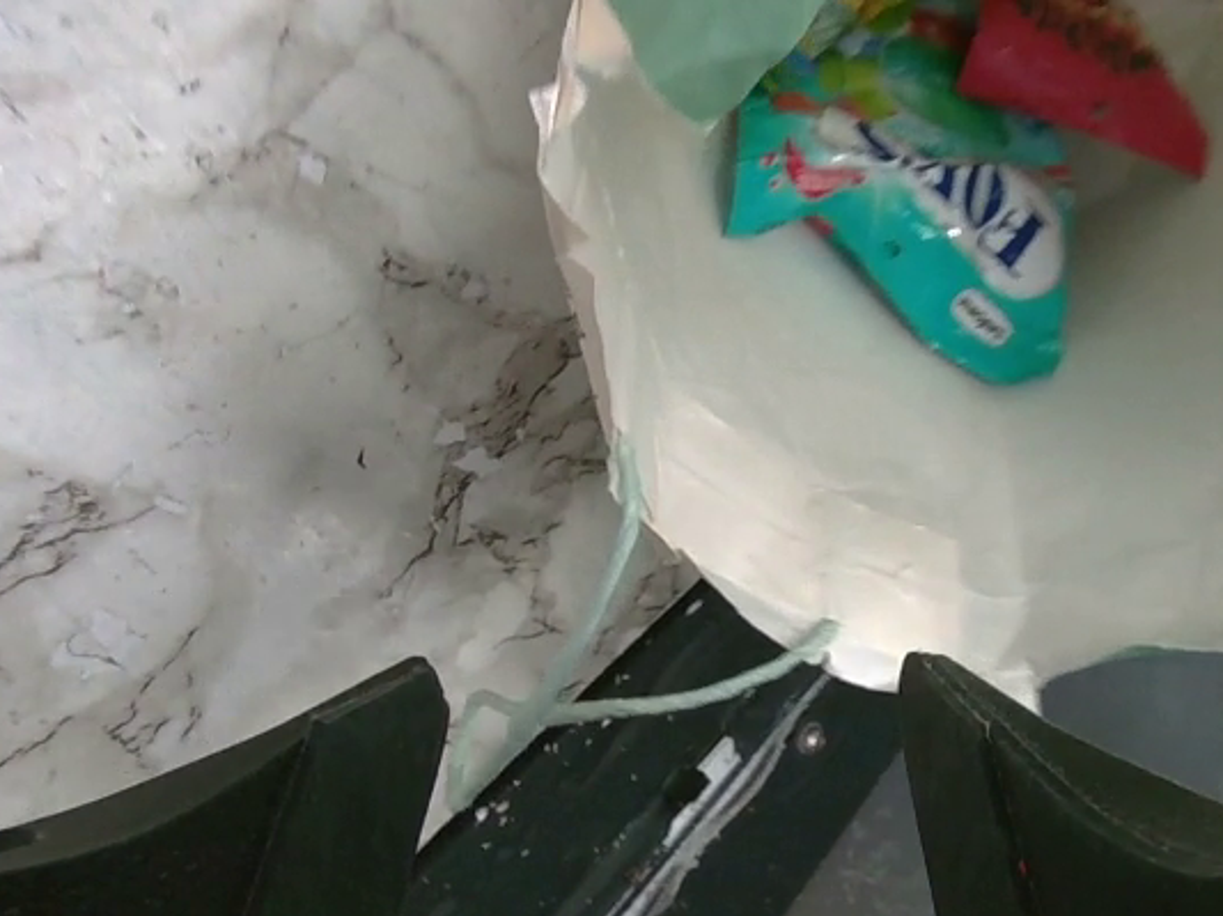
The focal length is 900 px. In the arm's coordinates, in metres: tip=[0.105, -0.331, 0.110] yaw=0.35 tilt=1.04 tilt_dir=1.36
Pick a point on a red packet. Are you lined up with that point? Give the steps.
Red packet: pixel (1081, 79)
Spot straight below the gripper: (404, 622)
Error right in the image ~ 0.185 m
Error up in the image ~ 0.162 m
Image right, in the arm's axes = (cos(yaw), sin(yaw)) = (cos(0.35), sin(0.35)) = (0.939, 0.343)
Image up, in the arm's axes = (-sin(yaw), cos(yaw)) = (-0.343, 0.939)
Move = error right * image right + error up * image up = 0.185 * (0.939, 0.343) + 0.162 * (-0.343, 0.939) = (0.118, 0.216) m
New position = tip + move = (0.105, -0.331) + (0.118, 0.216) = (0.223, -0.115) m
Length of the move = sqrt(0.118**2 + 0.216**2) = 0.246 m
Lined up (within 0.02 m)? 0.246 >= 0.02, so no
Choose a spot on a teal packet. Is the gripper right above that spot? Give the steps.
Teal packet: pixel (923, 219)
Spot straight below the gripper: (404, 622)
Error right in the image ~ 0.134 m
Error up in the image ~ 0.114 m
Image right, in the arm's axes = (cos(yaw), sin(yaw)) = (cos(0.35), sin(0.35)) = (0.939, 0.343)
Image up, in the arm's axes = (-sin(yaw), cos(yaw)) = (-0.343, 0.939)
Move = error right * image right + error up * image up = 0.134 * (0.939, 0.343) + 0.114 * (-0.343, 0.939) = (0.087, 0.153) m
New position = tip + move = (0.105, -0.331) + (0.087, 0.153) = (0.192, -0.178) m
Length of the move = sqrt(0.087**2 + 0.153**2) = 0.176 m
Lined up (within 0.02 m)? 0.176 >= 0.02, so no
